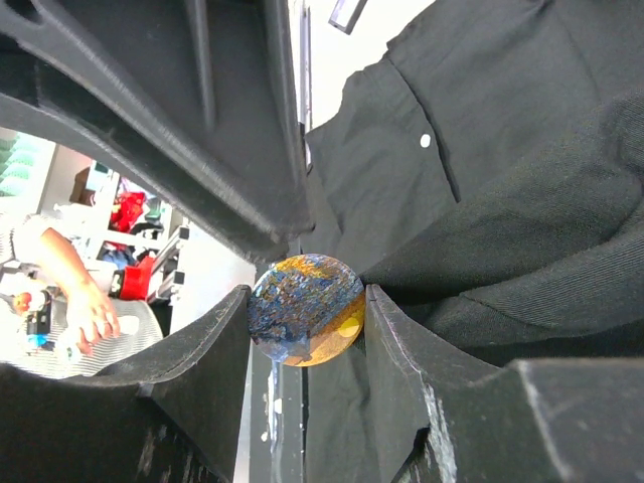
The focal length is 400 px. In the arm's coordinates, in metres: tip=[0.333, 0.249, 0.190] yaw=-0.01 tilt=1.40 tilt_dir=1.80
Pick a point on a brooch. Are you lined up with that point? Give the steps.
Brooch: pixel (307, 309)
Where the gripper would land if lowered straight down: (308, 295)
Offset right in the image ~ 0.007 m
Offset up in the image ~ -0.008 m
Image right, in the arm's axes = (cos(yaw), sin(yaw)) = (cos(-0.01), sin(-0.01)) = (1.000, -0.010)
Image up, in the arm's axes = (-sin(yaw), cos(yaw)) = (0.010, 1.000)
Move = offset right * image right + offset up * image up = 0.007 * (1.000, -0.010) + (-0.008) * (0.010, 1.000) = (0.007, -0.008) m
Target = tip + move = (0.333, 0.249) + (0.007, -0.008) = (0.340, 0.241) m
Length of the move = sqrt(0.007**2 + (-0.008)**2) = 0.011 m
Lined up (within 0.02 m)? 0.011 < 0.02, so yes
